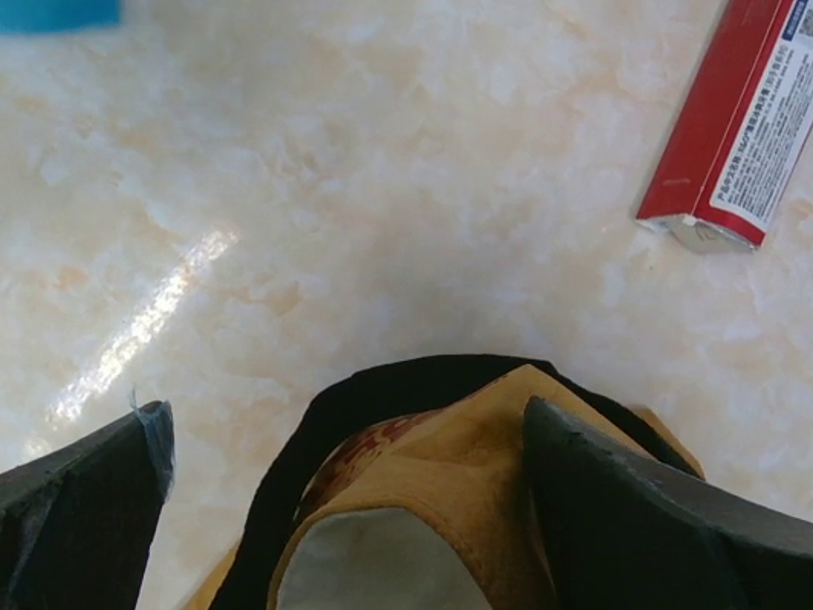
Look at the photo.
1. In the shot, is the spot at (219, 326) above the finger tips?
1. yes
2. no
1.
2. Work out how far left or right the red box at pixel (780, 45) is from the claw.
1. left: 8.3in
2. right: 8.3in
2.
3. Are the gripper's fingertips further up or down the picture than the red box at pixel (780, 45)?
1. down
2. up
1.
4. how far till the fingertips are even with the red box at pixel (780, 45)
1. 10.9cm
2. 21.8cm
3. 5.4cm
2.
